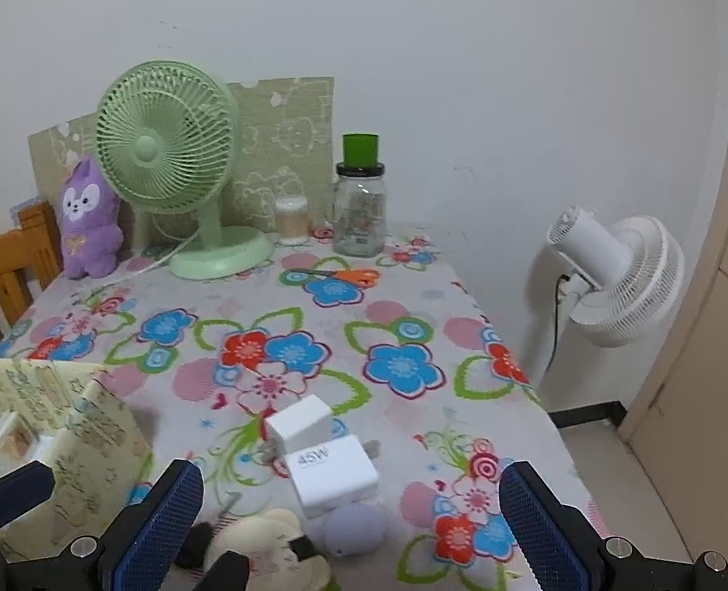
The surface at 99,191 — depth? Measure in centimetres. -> 53.8 centimetres
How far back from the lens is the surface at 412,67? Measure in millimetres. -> 597 millimetres
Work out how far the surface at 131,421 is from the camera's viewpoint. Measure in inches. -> 9.8 inches
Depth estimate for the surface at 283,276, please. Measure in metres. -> 0.549 metres
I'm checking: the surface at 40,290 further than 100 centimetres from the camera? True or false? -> false
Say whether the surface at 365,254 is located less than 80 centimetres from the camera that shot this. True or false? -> true
